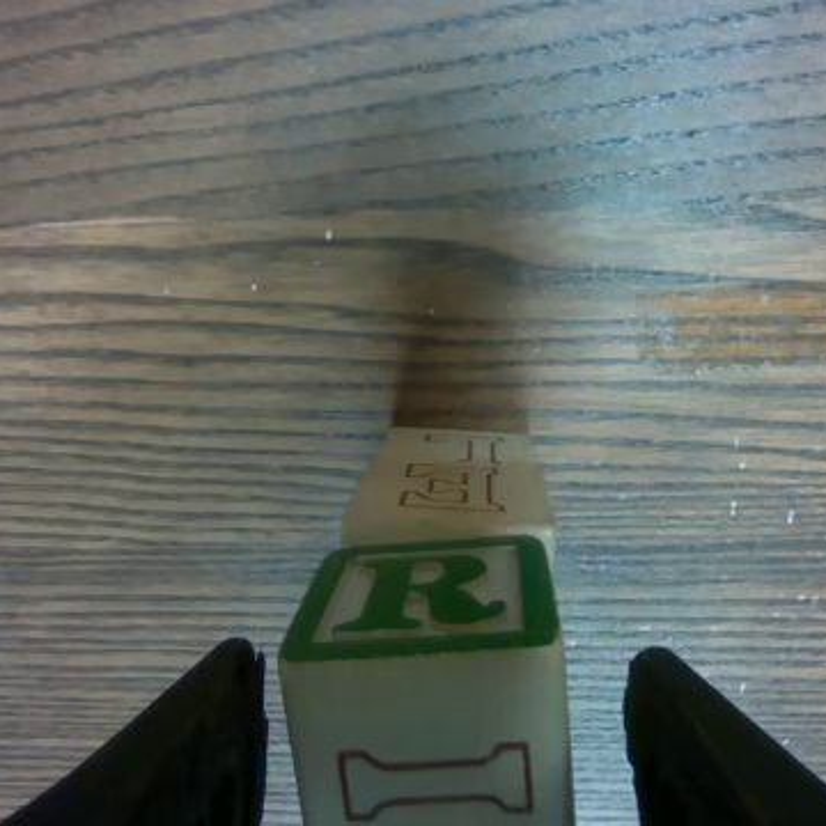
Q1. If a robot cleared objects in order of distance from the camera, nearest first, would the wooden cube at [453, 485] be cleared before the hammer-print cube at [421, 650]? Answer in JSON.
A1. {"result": "no"}

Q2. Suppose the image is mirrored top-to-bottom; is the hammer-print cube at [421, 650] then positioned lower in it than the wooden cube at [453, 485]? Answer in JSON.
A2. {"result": "no"}

